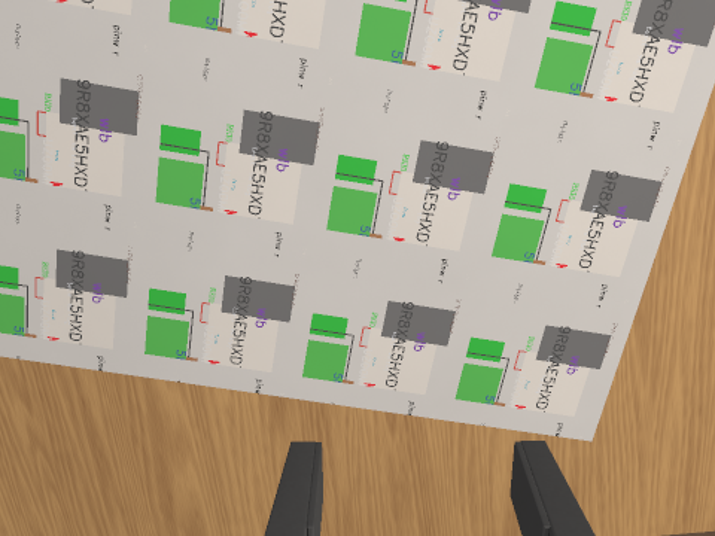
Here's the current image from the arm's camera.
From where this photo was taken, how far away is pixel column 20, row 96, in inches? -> Roughly 10.8 inches.
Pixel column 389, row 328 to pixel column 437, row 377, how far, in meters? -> roughly 0.034 meters
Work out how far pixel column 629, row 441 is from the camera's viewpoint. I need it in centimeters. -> It's roughly 33.5 centimeters from the lens.
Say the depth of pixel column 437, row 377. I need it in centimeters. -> 32.1 centimeters from the camera.
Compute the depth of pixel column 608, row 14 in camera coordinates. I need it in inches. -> It's about 10.5 inches away.
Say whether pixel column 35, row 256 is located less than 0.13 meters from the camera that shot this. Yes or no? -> No
